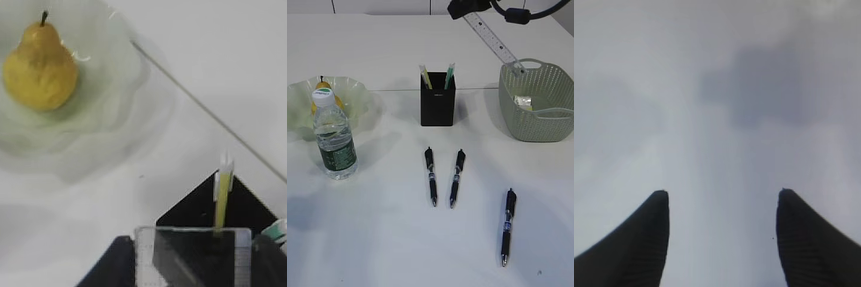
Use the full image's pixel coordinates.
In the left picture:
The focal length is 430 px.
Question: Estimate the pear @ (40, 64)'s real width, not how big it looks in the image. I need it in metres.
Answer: 0.072 metres

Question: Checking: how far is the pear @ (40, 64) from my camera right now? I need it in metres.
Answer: 0.417 metres

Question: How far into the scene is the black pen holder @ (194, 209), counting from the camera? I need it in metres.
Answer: 0.344 metres

